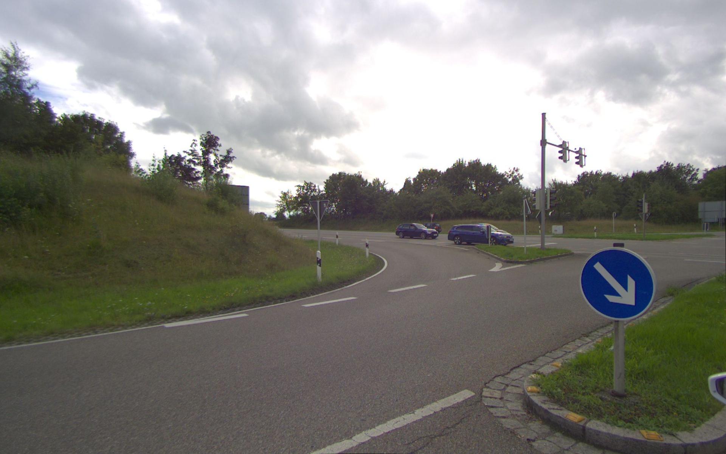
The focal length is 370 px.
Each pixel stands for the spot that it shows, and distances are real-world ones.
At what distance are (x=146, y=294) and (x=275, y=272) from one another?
5.47 meters

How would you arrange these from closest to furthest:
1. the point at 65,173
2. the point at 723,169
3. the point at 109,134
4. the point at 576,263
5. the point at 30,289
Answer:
1. the point at 576,263
2. the point at 30,289
3. the point at 65,173
4. the point at 109,134
5. the point at 723,169

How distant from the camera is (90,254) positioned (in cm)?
1071

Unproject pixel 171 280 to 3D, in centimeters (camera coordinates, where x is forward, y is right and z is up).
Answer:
(1102, -575, -144)

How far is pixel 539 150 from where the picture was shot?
21165 mm

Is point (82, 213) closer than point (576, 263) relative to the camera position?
No

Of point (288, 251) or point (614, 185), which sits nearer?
point (288, 251)

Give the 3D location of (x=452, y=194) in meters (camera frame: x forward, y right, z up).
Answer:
(69.79, 16.18, 6.41)

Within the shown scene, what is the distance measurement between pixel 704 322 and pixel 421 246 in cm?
1943

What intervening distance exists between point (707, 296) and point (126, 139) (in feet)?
162

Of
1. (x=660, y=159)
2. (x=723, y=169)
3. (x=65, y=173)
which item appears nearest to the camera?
(x=65, y=173)

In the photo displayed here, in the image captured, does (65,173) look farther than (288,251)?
No

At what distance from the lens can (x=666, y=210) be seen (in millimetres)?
55067

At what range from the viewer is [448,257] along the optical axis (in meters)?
18.3

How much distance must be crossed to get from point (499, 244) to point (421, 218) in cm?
4128

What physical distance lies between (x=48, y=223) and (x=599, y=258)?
13839 mm

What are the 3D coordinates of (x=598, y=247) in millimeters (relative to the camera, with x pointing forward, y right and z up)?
(3384, 2115, -157)

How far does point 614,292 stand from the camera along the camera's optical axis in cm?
321

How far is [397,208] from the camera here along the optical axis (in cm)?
6601

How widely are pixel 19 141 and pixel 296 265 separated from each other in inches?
652

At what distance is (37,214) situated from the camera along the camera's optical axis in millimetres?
11069

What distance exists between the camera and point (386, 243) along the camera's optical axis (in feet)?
89.5

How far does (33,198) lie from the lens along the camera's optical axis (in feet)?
36.5
